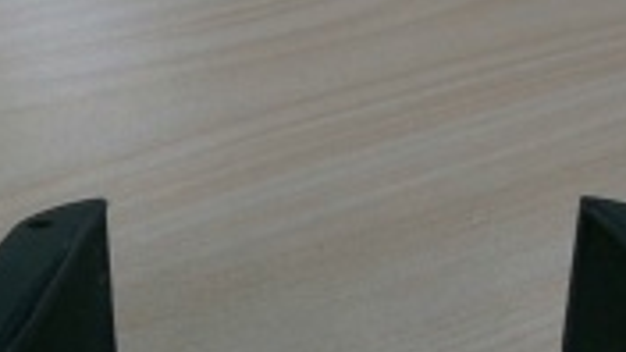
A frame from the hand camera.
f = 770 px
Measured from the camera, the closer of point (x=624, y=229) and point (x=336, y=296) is point (x=624, y=229).
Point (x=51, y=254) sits 0.084 m from the camera.
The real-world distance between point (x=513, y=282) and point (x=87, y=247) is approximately 0.095 m.
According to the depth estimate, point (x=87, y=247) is 0.090 m from the camera.
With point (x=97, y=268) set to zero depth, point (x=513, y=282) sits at 0.062 m.
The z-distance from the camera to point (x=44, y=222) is 0.093 m.
